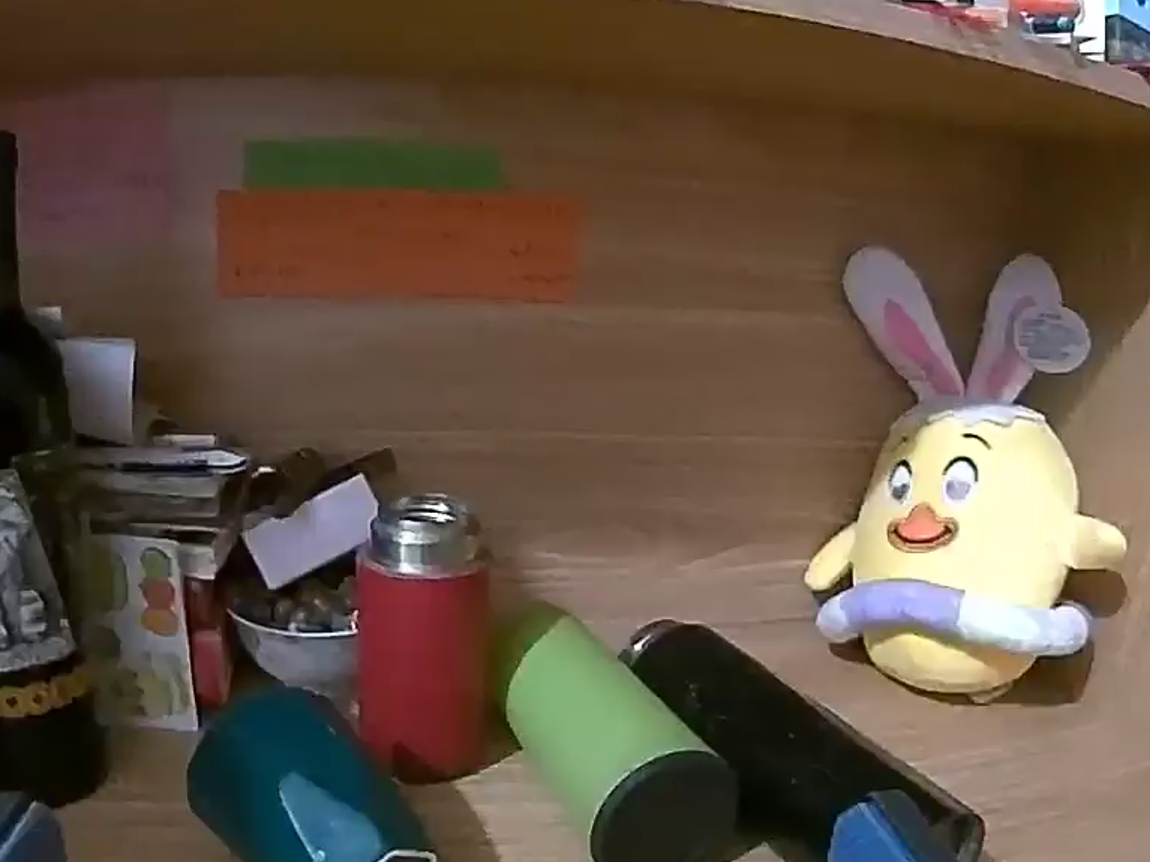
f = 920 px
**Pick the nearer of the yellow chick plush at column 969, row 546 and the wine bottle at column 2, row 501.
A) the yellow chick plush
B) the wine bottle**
B)

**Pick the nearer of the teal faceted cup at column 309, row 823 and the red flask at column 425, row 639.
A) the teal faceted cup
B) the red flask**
A)

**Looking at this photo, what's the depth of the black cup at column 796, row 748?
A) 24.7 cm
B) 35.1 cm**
B)

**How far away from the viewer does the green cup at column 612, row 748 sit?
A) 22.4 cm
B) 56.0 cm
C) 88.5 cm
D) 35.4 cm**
D)

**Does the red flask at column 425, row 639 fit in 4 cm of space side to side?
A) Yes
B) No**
B)

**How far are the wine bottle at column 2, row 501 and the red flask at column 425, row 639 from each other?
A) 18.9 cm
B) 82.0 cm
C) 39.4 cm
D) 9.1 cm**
A)

